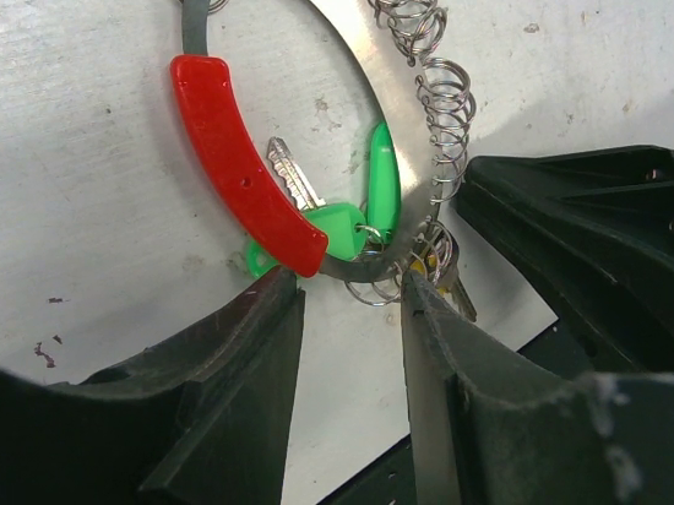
1. Guess how far the green-tagged key at (337,217) is from the lens.
(1) 192 mm (2) 375 mm
1
2. Are the gripper fingertips closer than 70 mm to the red curved segment at (287,235)?
(1) Yes (2) No
1
3. Which way is the green-tagged key at (337,217) from the fingertips, left or right, and how far? Report lengths in millimetres.
Left by 6 mm
